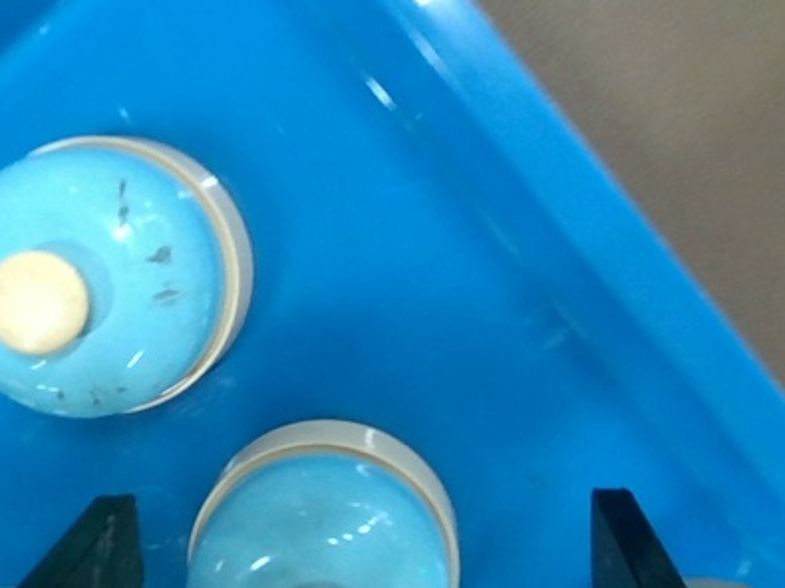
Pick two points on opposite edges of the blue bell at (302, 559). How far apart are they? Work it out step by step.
Actual size ≈ 6.1 cm
Opposite edges: (189, 559), (460, 559)
Size in pixels = 460 - 189 = 271 px
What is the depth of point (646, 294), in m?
0.16
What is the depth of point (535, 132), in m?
0.15
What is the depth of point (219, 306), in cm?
16.7
